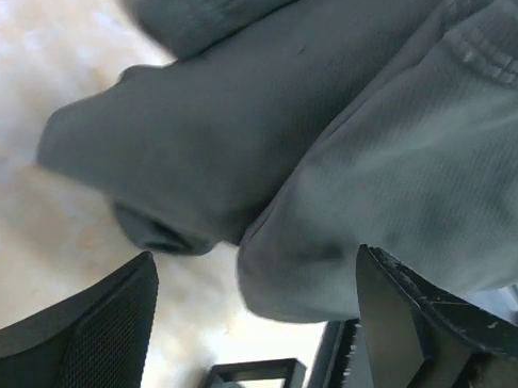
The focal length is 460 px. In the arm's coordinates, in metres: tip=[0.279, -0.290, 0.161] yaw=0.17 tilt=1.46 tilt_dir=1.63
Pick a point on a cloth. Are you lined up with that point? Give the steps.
Cloth: at (441, 112)
Where the gripper would land if lowered vertically: (61, 340)
Offset right in the image: about -0.007 m (measured in the arm's xy plane; from this camera angle, the point appears right of the landing spot)
Offset up in the image: about 0.015 m
Image right, in the arm's axes = (cos(yaw), sin(yaw)) = (cos(0.17), sin(0.17)) = (0.986, 0.169)
Image up, in the arm's axes = (-sin(yaw), cos(yaw)) = (-0.169, 0.986)
Move = offset right * image right + offset up * image up = -0.007 * (0.986, 0.169) + 0.015 * (-0.169, 0.986) = (-0.009, 0.014) m
Target = tip + move = (0.279, -0.290) + (-0.009, 0.014) = (0.270, -0.276) m
Distance to move = sqrt((-0.009)^2 + 0.014^2) = 0.017 m
Lined up (within 0.02 m)? 0.017 < 0.02, so yes
